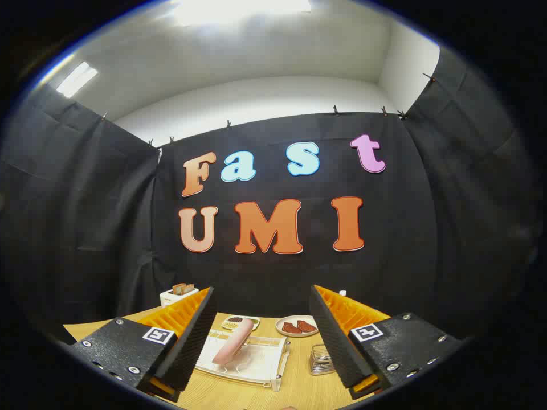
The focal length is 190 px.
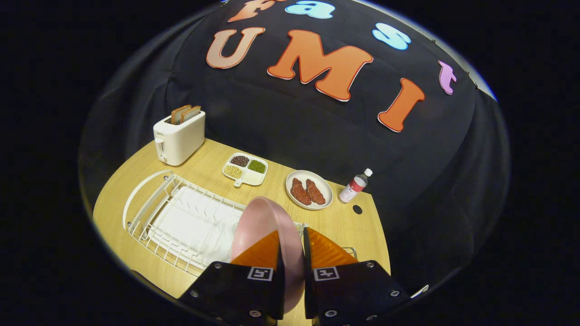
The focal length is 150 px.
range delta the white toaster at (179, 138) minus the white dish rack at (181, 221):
0.072 metres
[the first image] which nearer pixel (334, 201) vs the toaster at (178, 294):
the toaster at (178, 294)
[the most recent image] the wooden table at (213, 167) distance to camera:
0.479 metres
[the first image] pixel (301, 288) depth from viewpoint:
0.807 metres
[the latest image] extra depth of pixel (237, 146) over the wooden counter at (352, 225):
0.228 metres
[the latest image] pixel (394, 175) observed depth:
0.674 metres
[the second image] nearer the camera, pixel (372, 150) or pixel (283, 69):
pixel (283, 69)
